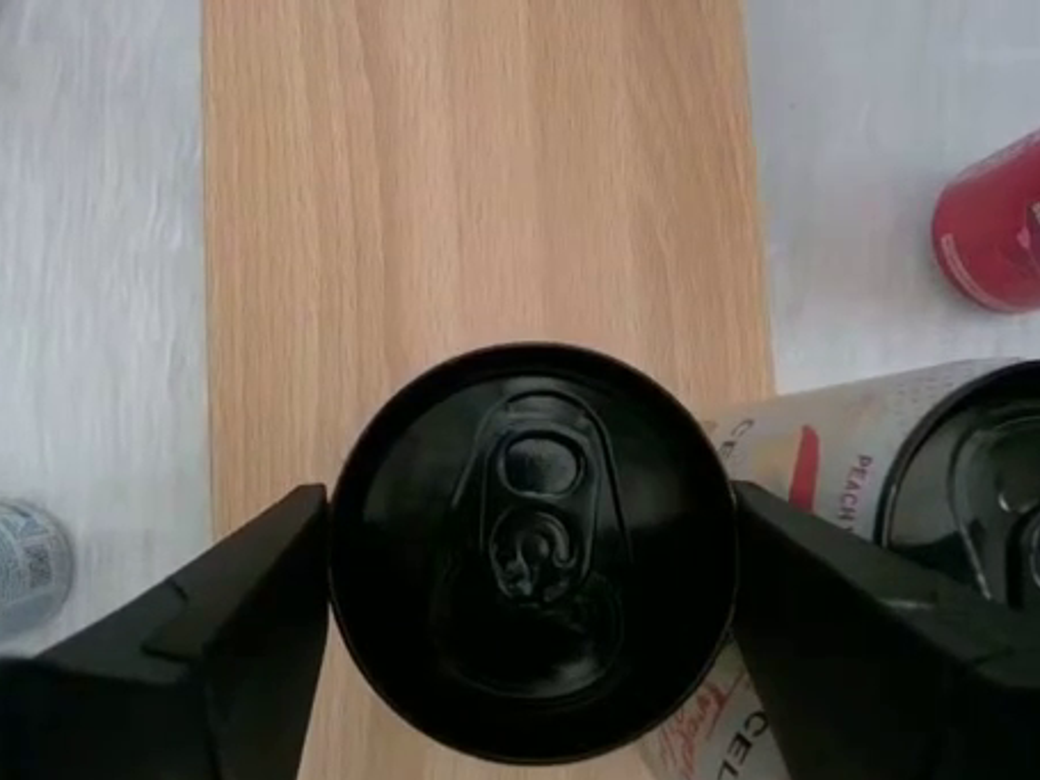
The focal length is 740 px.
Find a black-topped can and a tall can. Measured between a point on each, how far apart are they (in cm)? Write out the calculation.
Black-topped can: pixel (533, 568), depth ~ 9.7 cm
Tall can: pixel (1000, 467), depth ~ 10.1 cm
Difference in the image plane ~ 6.6 cm
Depth difference = 10.1 - 9.7 = 0.4 cm
Straight-line distance = sqrt(difference in the image plane**2 + depth difference**2) = sqrt(6.6**2 + 0.4**2) = 6.6 cm
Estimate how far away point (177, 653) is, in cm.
6.1
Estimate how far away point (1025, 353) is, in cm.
31.0
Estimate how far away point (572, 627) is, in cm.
9.6
